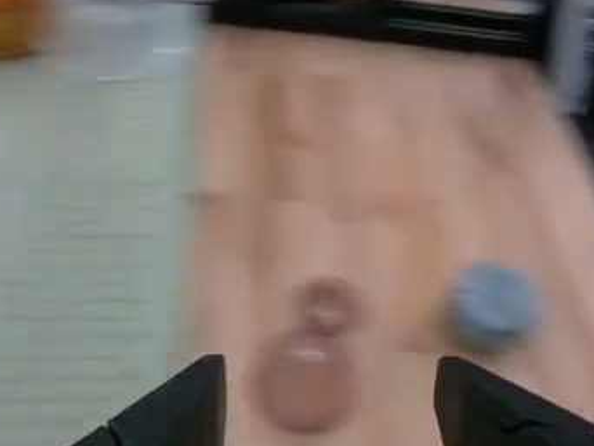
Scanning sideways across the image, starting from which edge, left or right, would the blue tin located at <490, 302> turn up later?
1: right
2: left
2: left

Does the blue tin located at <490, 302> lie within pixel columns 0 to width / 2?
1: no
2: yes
1: no

